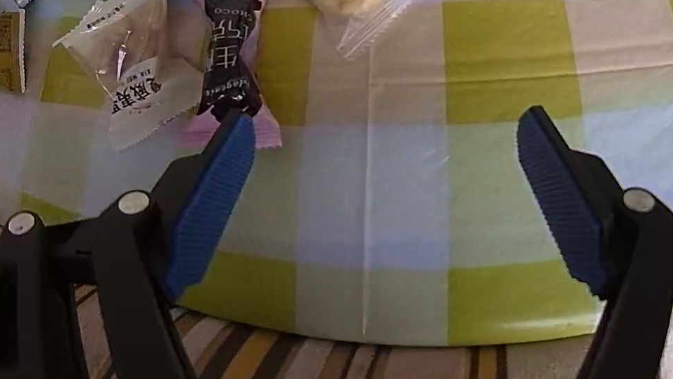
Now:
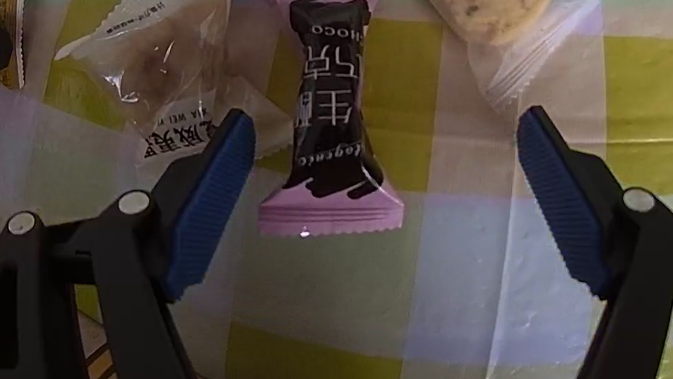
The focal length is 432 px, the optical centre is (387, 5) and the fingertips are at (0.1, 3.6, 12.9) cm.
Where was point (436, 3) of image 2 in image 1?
out of view
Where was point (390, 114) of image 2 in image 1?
[277, 72]
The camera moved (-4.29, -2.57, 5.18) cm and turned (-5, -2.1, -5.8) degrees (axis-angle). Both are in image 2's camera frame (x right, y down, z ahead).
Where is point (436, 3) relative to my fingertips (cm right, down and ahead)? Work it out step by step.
In image 1: out of view, so can't triangulate
Estimated depth ≈ 13.8 cm
Right of the camera = (x - centre x) × depth / focal length = (436 - 387) × 13.8 / 432 = 1.6 cm
Down from the camera = (y - centre y) × depth / focal length = (3 - 5) × 13.8 / 432 = -0.1 cm
Offset = (right, down, depth) - fingertips = (1.6, -0.1, 13.8) - (0.1, 3.6, 12.9) = (1.5, -3.7, 0.9) cm
Between the fingers? no
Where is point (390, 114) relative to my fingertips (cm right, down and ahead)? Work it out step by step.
In image 1: (277, 72)
Lens distortion: small
With the camera's turn undone = (277, 72) rotated by (5, 2.1, 5.8) degrees = (290, 23)
Parallax in x = 290 - 390 = -100 px
Pixels from centre = 290 - 387 = -97 px
Depth = (focal length × move right - pixels from centre × move ahead) / parallax = (432 × (-4.29) - (-97) × 5.18) / (-100) = (-1853.28 - (-502.46)) / (-100) = -1350.82 / (-100) = 13.5 cm
Right of the camera = (x - centre x) × depth / focal length = (390 - 387) × 13.5 / 432 = 0.1 cm
Down from the camera = (y - centre y) × depth / focal length = (114 - 5) × 13.5 / 432 = 3.4 cm
Offset = (right, down, depth) - fingertips = (0.1, 3.4, 13.5) - (0.1, 3.6, 12.9) = (0.0, -0.2, 0.6) cm
Between the fingers? maybe
